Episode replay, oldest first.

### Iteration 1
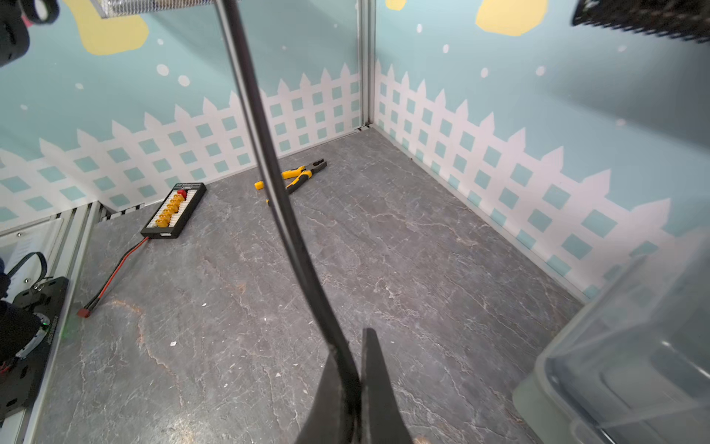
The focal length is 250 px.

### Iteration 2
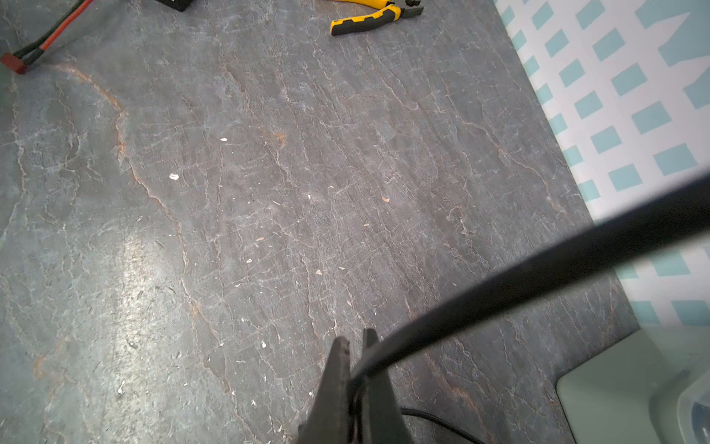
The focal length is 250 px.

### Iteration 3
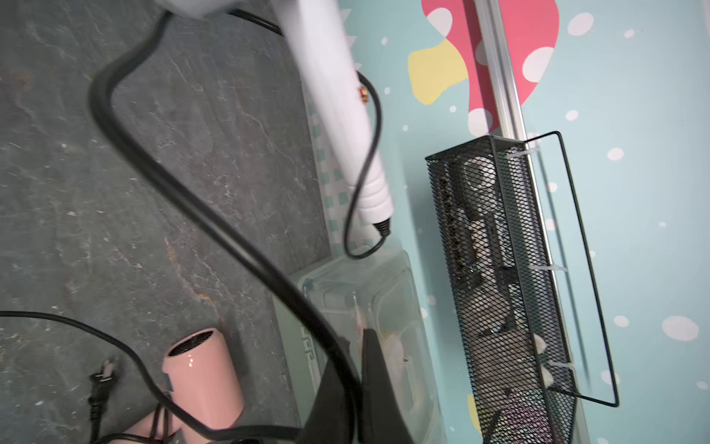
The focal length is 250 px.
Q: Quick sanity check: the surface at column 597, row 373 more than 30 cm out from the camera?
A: yes
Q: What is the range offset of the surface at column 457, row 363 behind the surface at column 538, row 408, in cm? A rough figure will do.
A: approximately 24 cm
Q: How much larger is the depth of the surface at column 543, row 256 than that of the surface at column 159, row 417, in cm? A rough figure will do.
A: approximately 8 cm
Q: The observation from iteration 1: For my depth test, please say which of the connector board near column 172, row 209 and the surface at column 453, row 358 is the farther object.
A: the connector board near column 172, row 209
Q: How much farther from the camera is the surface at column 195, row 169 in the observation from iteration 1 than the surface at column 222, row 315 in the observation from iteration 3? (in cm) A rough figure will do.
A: 24 cm
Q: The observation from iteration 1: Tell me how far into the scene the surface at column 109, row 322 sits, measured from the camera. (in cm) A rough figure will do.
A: approximately 39 cm
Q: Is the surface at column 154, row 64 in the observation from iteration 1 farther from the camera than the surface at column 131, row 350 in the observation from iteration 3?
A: yes
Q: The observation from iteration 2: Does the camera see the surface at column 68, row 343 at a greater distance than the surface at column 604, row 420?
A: no
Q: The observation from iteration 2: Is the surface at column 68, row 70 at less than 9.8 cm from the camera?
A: no
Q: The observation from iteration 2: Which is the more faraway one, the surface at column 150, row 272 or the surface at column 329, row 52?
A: the surface at column 329, row 52
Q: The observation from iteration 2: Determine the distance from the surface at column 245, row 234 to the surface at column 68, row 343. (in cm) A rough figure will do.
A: approximately 14 cm
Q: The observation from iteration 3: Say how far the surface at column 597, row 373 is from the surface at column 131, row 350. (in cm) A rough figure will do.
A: approximately 68 cm
